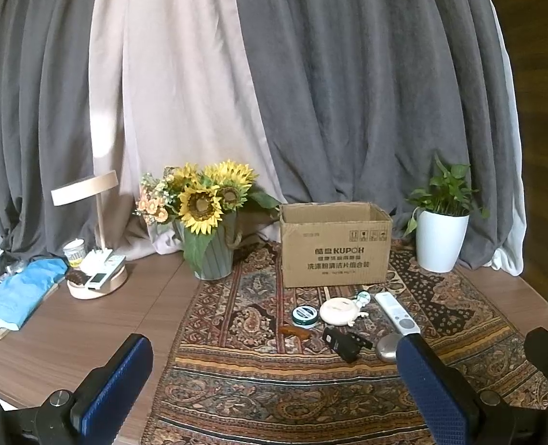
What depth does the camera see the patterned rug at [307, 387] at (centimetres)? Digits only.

36.8

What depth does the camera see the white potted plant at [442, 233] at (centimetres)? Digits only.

60.7

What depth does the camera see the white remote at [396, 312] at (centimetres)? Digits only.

49.9

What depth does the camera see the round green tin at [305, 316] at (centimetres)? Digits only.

50.6

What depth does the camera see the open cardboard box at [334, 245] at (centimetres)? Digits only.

58.7

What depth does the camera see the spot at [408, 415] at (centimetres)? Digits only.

29.6

